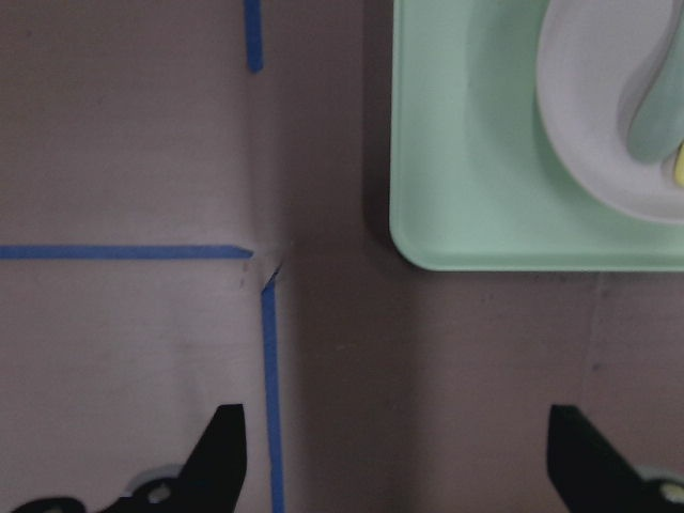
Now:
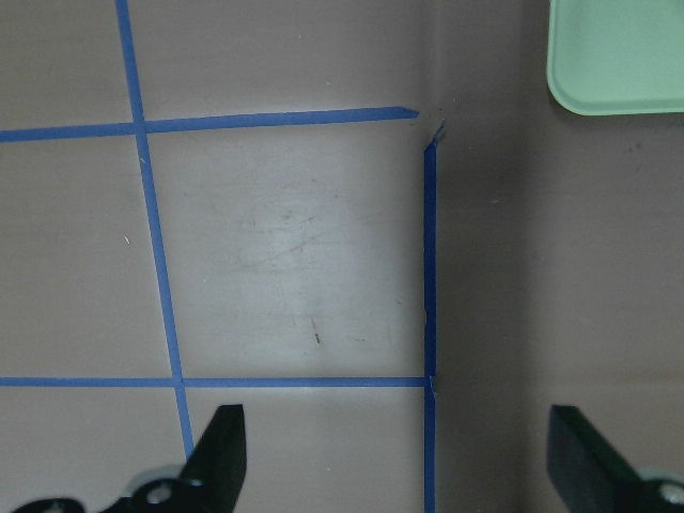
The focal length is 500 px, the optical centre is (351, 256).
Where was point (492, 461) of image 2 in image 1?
out of view
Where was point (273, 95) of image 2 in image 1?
[83, 225]
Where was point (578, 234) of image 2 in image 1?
[430, 383]
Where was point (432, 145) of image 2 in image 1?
[269, 287]
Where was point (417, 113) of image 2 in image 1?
[251, 253]
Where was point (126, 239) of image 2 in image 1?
out of view
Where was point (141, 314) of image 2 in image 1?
out of view
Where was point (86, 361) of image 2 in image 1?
out of view
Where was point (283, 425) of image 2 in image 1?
out of view
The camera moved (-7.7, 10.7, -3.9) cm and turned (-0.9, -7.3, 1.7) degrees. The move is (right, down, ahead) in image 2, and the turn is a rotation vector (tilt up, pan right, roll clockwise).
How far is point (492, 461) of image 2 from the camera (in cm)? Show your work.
Match in image 1: out of view, so can't triangulate
Depth ≈ 47.8 cm
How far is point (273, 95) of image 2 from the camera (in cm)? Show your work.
Match in image 1: (83, 225)
Lens distortion: small
Without the rotation = (83, 225) rotated by (0.9, 7.3, -1.7) degrees = (159, 226)
Parallax in y = 226 - 95 = 131 px
Pixels from centre = 226 - 256 = -30 px
Depth = (focal length · move down - pixels from centre · move ahead) / parallax = (500 · 10.7 - (-30) · (-3.9)) / 131 = (5350 - 117) / 131 = 5233 / 131 = 39.9 cm
